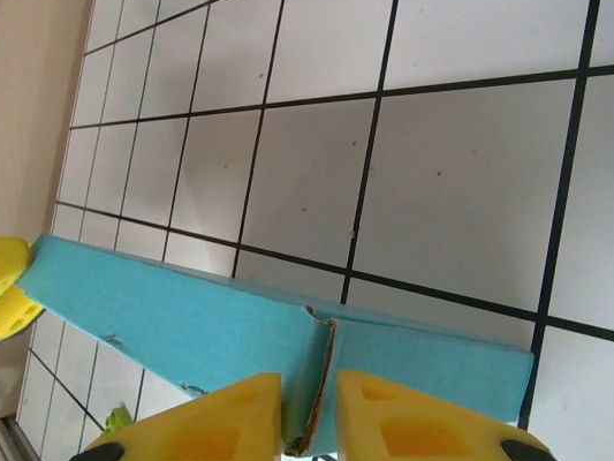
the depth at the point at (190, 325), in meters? roughly 0.123 meters
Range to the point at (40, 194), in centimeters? roughly 67.5 centimeters
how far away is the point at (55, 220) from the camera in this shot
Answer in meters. roughly 0.595 meters
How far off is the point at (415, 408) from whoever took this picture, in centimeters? roughly 7.3 centimeters
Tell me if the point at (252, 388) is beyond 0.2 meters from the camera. no
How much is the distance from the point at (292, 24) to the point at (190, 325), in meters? roughly 0.253 meters
